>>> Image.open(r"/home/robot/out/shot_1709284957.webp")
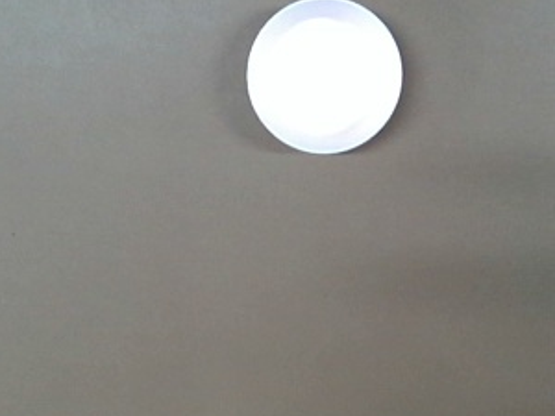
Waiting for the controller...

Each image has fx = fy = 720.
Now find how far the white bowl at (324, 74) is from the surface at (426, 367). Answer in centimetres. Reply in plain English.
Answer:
That's roughly 27.0 centimeters.
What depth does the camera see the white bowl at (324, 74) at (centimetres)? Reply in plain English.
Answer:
Approximately 59.3 centimeters.
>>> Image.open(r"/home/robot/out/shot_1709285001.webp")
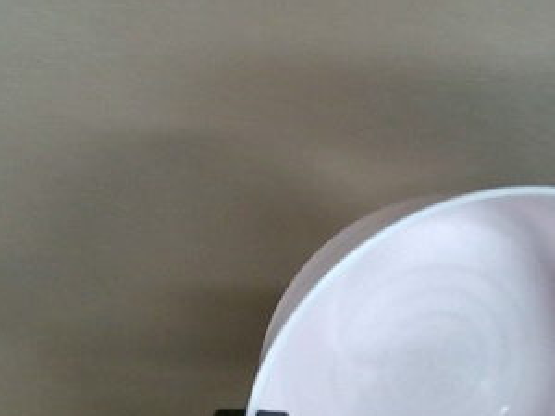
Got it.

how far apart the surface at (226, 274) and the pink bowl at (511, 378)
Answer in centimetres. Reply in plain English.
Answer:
My estimate is 10.9 centimeters.
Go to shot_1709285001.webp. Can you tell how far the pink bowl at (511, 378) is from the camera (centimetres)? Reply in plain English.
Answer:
20.2 centimeters.
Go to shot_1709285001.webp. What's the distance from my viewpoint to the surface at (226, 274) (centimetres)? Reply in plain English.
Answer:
The depth is 26.6 centimeters.
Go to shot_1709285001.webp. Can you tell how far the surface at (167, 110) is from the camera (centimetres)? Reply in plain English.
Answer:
It's 25.1 centimeters away.
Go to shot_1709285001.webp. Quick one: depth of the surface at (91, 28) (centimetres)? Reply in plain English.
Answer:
24.3 centimeters from the camera.
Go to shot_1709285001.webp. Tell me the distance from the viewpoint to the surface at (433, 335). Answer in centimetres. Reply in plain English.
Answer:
Approximately 20.0 centimeters.
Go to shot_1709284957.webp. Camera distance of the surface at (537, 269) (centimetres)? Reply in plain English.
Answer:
The surface at (537, 269) sits about 61.1 centimeters away.
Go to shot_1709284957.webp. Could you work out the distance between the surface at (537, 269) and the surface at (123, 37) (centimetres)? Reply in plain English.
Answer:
Roughly 40.2 centimeters.
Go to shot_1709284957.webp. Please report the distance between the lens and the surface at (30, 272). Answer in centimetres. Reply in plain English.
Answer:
I'd estimate 63.5 centimeters.
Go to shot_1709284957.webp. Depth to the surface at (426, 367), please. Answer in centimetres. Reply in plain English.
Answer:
The depth is 63.1 centimeters.
